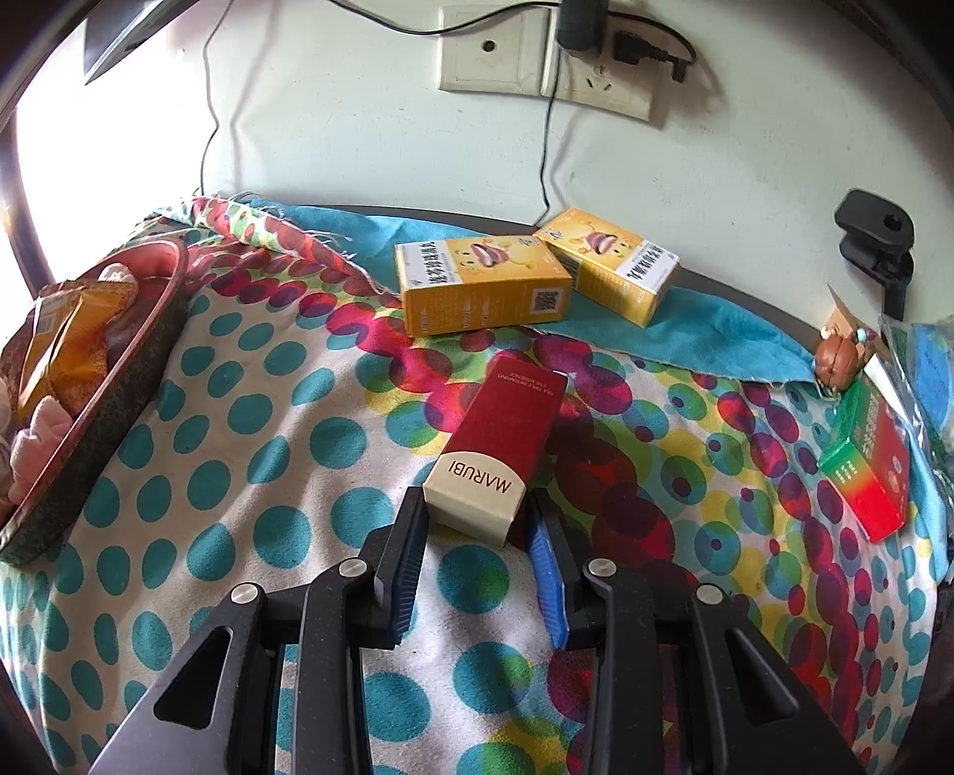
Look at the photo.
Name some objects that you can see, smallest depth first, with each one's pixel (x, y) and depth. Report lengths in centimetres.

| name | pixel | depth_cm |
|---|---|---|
| yellow box | [451, 285] | 16.5 |
| yellow box | [625, 273] | 18.9 |

